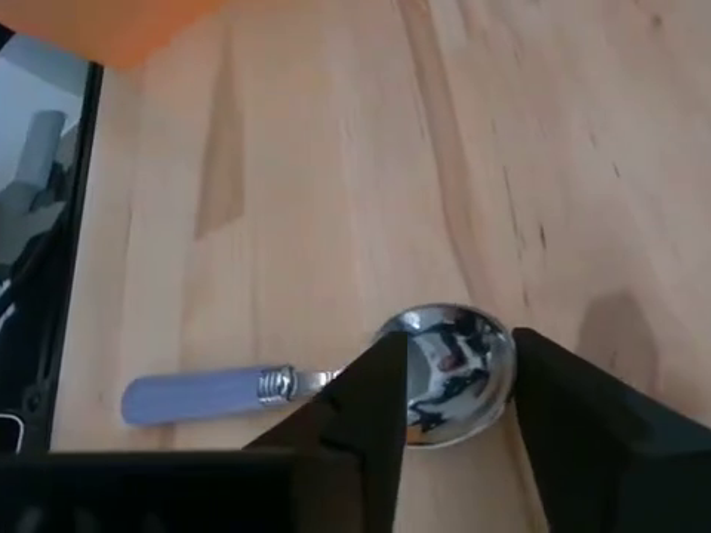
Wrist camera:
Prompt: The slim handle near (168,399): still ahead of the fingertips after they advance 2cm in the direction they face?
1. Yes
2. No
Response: 1.

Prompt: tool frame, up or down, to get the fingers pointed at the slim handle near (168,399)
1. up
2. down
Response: 2.

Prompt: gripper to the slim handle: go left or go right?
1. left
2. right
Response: 1.

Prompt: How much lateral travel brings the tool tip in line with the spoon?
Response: left 0.1cm

